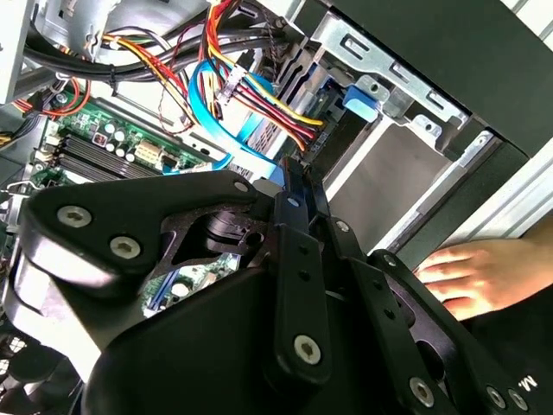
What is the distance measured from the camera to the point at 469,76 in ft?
0.466

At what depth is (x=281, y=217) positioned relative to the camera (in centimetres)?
10.8

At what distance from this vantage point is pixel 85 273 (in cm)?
6.5

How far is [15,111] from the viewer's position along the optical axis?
29.4 centimetres

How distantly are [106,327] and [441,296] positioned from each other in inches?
16.52

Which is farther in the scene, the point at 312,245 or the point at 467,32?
the point at 467,32

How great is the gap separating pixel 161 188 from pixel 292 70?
0.550ft

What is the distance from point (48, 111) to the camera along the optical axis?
256 mm

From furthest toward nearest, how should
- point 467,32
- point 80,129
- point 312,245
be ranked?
1. point 80,129
2. point 467,32
3. point 312,245

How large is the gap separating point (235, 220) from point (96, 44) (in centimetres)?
19.4

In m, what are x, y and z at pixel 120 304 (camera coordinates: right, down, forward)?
(-0.032, 0.020, 0.070)

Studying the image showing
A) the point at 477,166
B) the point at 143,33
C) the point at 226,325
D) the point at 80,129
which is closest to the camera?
the point at 226,325

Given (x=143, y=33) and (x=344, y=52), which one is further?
(x=143, y=33)

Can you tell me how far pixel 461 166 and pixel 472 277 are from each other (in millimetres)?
288

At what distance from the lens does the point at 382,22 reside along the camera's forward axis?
0.423ft

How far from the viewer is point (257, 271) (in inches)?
3.55

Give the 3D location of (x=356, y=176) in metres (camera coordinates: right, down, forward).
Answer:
(0.071, -0.025, 0.298)

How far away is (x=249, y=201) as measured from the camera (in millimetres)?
110

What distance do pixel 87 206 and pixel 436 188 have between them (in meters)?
0.163

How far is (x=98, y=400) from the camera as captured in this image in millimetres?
51

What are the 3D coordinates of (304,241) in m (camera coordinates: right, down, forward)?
(0.008, 0.010, 0.098)

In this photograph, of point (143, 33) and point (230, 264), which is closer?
point (143, 33)

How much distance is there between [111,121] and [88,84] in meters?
0.035
